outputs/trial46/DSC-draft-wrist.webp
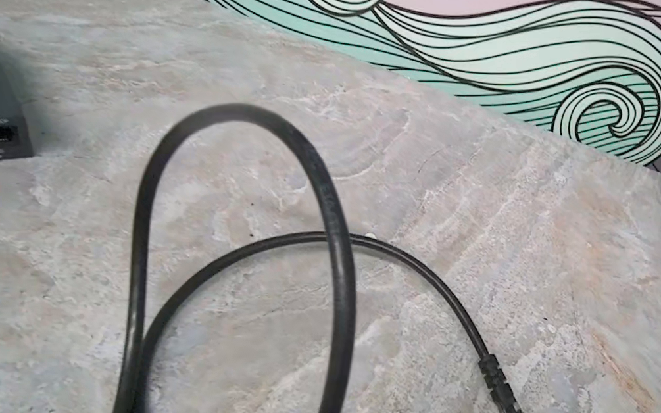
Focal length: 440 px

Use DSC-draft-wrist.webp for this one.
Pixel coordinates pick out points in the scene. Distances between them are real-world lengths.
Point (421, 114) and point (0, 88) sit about 28.5 cm from each other.
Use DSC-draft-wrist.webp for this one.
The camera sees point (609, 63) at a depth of 43.1 cm.
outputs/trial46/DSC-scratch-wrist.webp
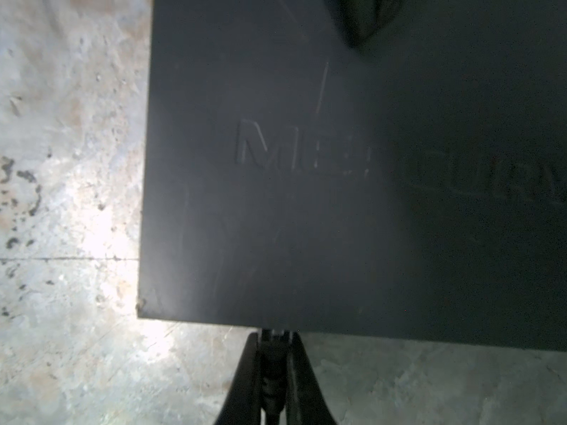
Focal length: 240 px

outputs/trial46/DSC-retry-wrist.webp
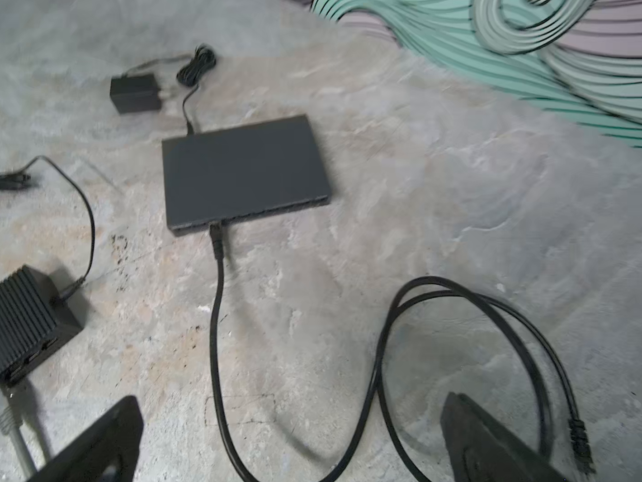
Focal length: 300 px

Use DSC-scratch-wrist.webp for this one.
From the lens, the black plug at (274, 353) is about 8.1 cm away.
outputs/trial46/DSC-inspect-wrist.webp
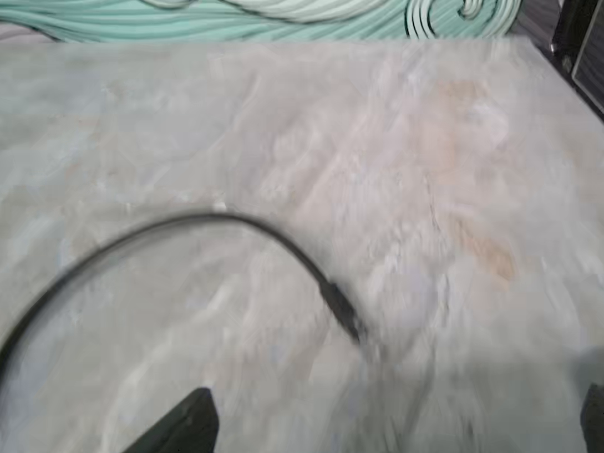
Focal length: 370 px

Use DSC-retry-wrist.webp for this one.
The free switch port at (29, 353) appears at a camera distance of 21.5 cm.
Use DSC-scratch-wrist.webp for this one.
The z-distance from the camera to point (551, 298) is 8.7 cm.
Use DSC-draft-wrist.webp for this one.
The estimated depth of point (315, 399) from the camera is 19.7 cm.
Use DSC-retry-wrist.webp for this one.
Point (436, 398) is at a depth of 25.7 cm.
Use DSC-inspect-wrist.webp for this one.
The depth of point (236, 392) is 19.0 cm.
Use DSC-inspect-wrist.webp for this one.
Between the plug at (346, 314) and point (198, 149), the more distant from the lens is point (198, 149).
